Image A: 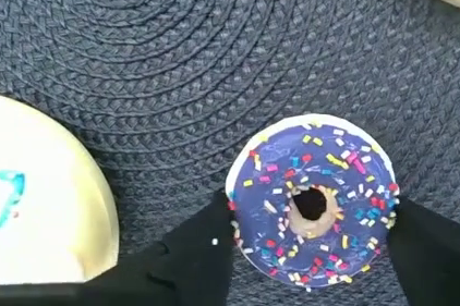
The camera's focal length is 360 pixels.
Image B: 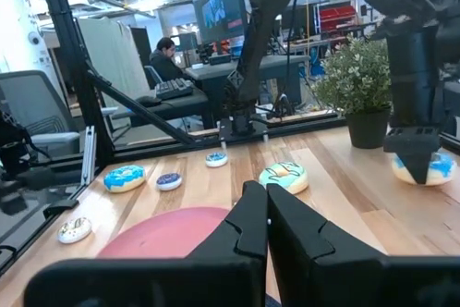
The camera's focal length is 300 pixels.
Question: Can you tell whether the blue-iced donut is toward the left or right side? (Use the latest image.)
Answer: left

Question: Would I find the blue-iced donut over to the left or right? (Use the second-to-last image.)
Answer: right

